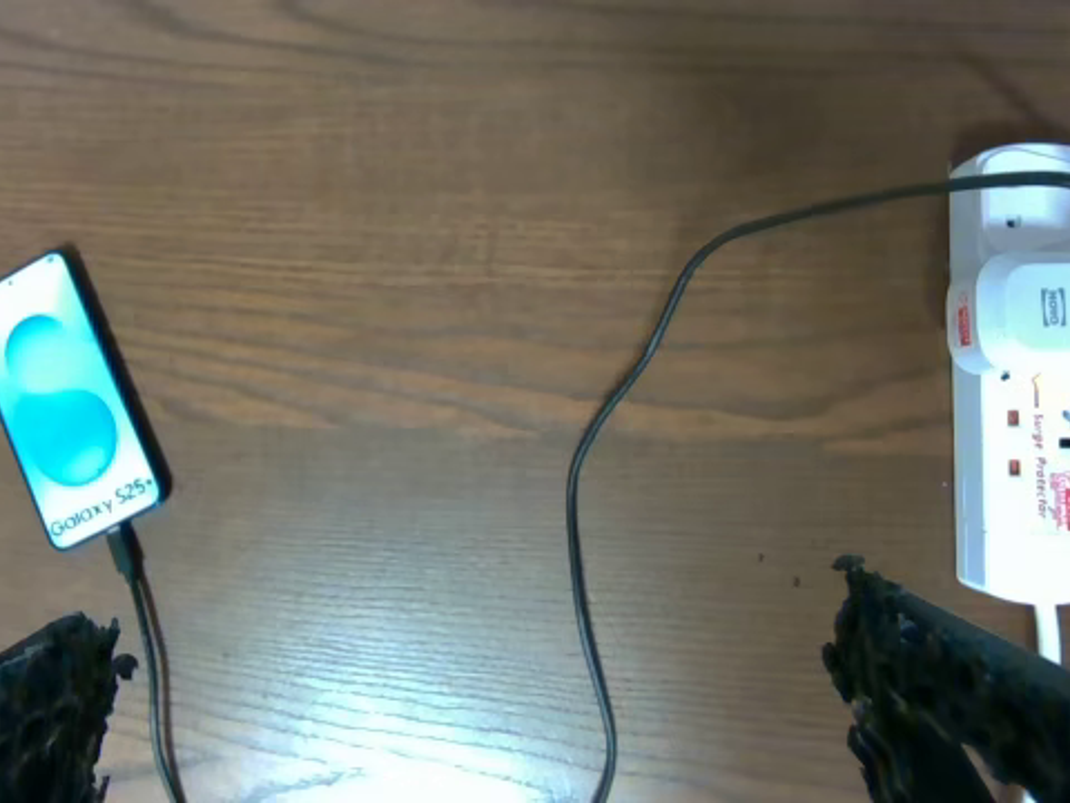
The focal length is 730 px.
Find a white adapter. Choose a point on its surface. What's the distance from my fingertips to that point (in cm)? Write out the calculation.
Where the fingertips would meet: pixel (446, 664), depth ≈ 9.5 cm
White adapter: pixel (1046, 346), depth ≈ 28.4 cm
Ahead = object depth − fingertip depth = 28.4 − 9.5 = 18.9 cm
Right of the fingertips ≈ 23.8 cm
Down from the fingertips ≈ -5.5 cm
Distance = √(ahead² + right² + down²) = √(18.9² + 23.8² + (-5.5)²) = 30.9 cm
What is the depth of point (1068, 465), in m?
0.310
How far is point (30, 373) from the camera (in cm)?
40.6
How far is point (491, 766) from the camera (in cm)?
36.5
